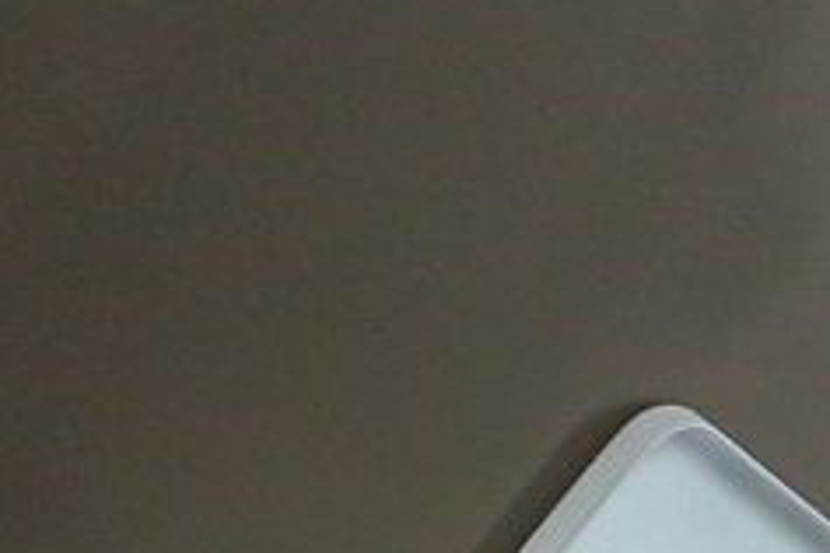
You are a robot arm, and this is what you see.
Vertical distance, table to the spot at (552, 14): 0.000 meters
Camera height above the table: 0.214 meters
